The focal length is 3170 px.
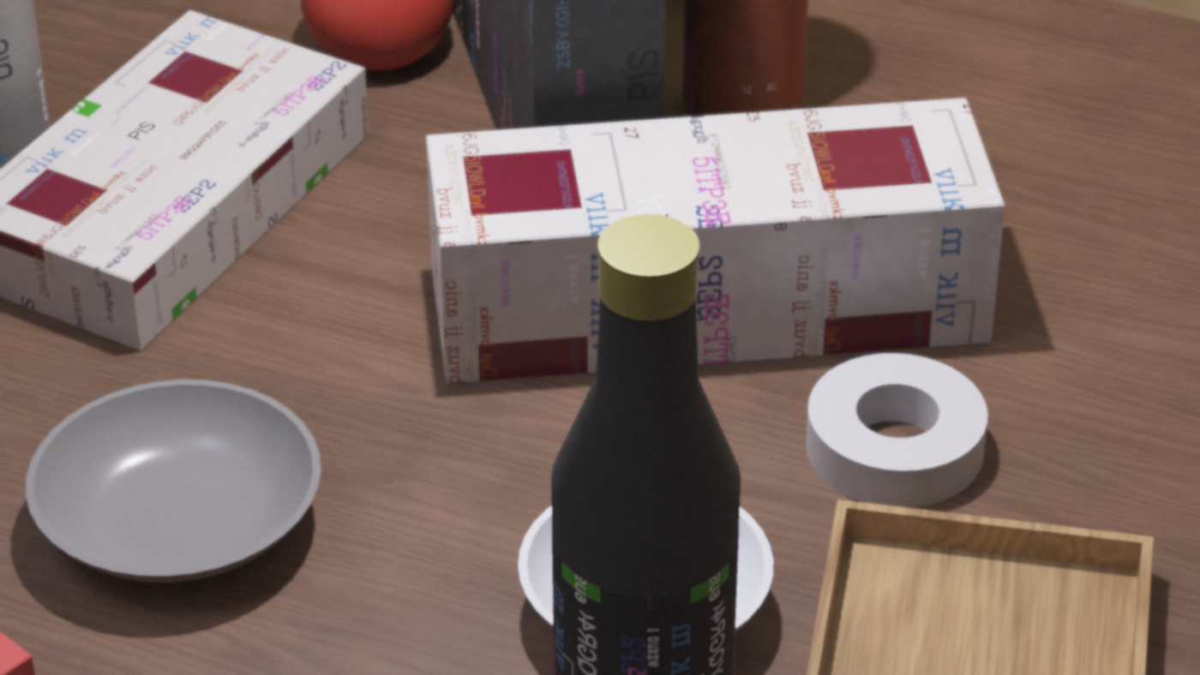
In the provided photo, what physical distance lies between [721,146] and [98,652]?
0.32 metres

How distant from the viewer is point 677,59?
55.97 inches

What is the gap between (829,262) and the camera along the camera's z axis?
1230mm

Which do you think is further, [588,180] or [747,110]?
[747,110]

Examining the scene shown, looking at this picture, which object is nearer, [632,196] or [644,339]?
[644,339]

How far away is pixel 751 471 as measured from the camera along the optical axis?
1208mm

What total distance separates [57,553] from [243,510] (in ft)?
0.23

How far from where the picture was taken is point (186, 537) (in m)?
1.17

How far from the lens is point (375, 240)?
1.32m

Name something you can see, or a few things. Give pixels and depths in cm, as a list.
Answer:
- bottle (645,479): 96.9 cm
- box (171,175): 129.3 cm

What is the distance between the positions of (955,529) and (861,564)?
37 mm

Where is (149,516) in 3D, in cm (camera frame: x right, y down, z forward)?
(-16.8, 6.7, 118.3)

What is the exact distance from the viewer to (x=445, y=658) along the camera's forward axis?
113.1 cm

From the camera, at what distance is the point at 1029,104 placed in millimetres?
1394

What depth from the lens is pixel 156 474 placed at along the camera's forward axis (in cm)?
120.0

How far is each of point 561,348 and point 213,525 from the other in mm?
158

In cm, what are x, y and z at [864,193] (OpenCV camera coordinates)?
(10.3, -5.6, 122.8)

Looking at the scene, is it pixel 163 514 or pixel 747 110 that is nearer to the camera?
pixel 163 514
